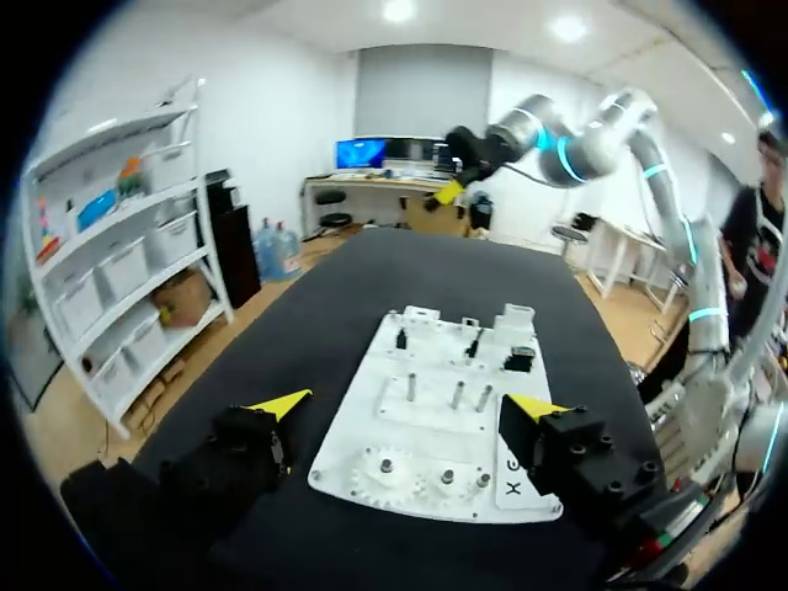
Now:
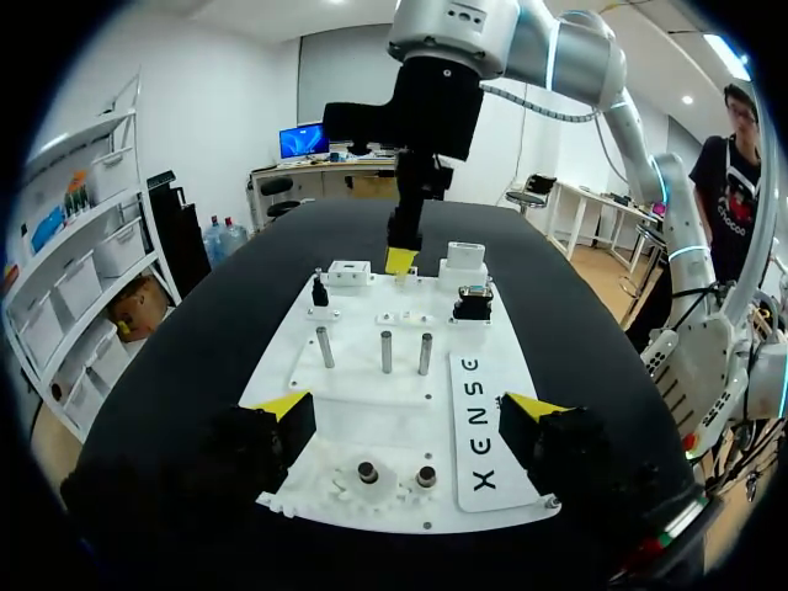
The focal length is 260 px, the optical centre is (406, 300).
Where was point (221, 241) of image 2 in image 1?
[270, 245]
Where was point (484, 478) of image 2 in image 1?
[513, 487]
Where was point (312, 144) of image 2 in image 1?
[367, 158]
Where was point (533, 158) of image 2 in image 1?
[580, 195]
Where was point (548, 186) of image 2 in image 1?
[592, 224]
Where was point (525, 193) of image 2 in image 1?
[569, 229]
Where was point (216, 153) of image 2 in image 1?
[271, 157]
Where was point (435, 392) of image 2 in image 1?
[487, 425]
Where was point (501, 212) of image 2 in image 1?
[547, 262]
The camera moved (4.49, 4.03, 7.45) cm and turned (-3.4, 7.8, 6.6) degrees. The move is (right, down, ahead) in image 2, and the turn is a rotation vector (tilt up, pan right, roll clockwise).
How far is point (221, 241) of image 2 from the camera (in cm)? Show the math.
Same point in image 1: (270, 245)
Lens distortion: too large to triangulate
Depth by eye ≈ 157.4 cm
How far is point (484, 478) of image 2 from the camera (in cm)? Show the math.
Same point in image 1: (513, 487)
Lens distortion: too large to triangulate
Depth by eye ≈ 13.7 cm
